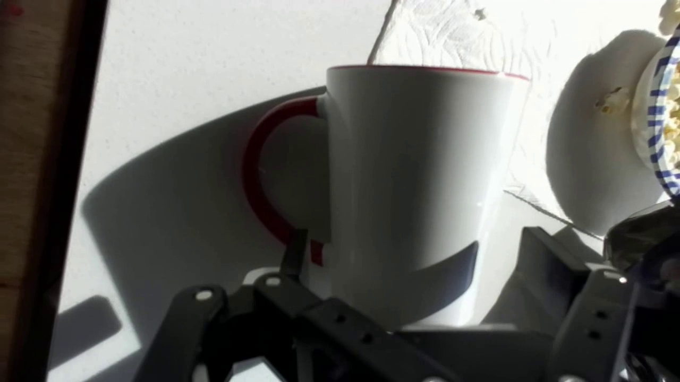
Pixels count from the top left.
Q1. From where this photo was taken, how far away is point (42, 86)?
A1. ~213 millimetres.

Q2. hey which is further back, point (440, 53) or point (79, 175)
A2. Point (440, 53).

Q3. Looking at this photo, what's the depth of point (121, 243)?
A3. ~187 millimetres.

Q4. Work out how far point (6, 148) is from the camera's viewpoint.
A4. ~213 millimetres.

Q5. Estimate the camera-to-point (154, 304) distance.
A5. ~198 millimetres.

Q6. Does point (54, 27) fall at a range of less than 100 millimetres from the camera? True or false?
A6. False.

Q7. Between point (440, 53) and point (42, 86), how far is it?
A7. ~224 millimetres.

